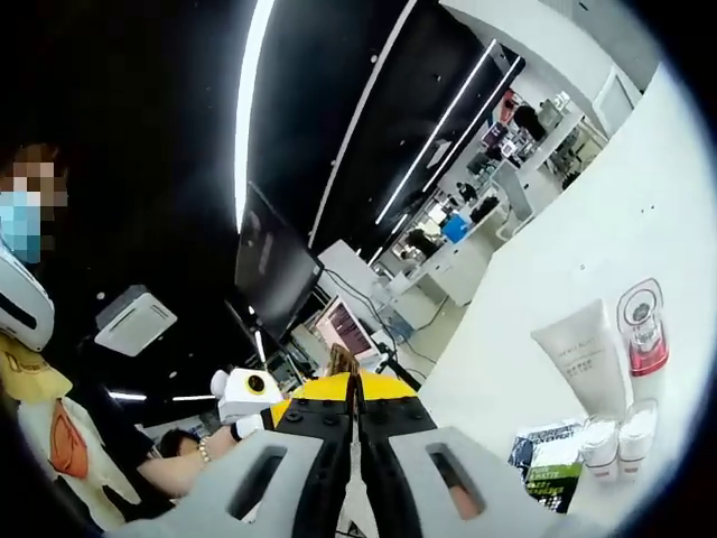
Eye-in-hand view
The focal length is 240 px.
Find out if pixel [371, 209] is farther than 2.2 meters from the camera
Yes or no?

Yes

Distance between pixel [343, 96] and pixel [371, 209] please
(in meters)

2.89

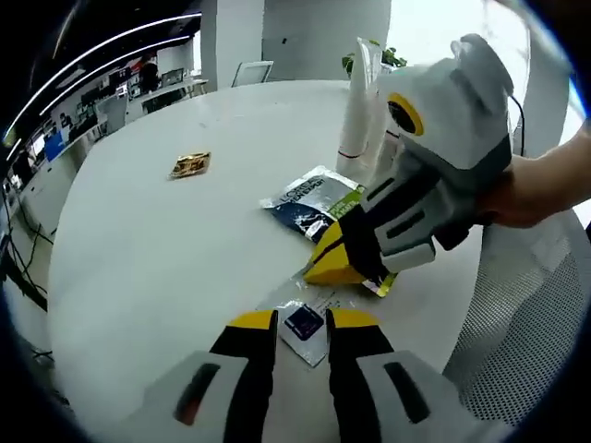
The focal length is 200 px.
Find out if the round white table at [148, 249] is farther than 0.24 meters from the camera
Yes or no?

No

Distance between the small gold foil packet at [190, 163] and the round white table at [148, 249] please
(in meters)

0.17

